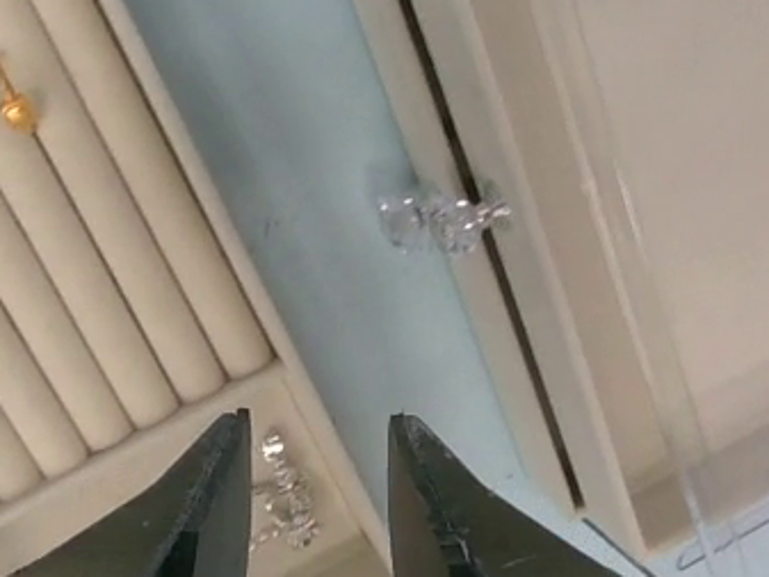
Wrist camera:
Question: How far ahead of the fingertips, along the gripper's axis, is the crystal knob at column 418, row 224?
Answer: About 4.2 inches.

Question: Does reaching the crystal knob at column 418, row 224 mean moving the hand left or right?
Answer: Right.

